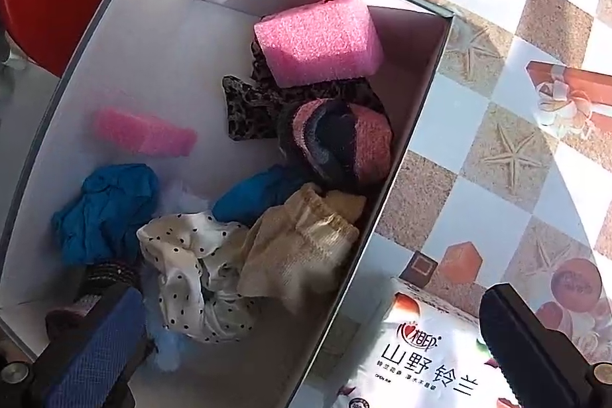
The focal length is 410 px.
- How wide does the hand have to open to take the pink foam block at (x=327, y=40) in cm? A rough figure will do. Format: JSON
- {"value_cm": 5}
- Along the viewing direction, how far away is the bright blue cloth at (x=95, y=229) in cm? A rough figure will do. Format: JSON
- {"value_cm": 25}
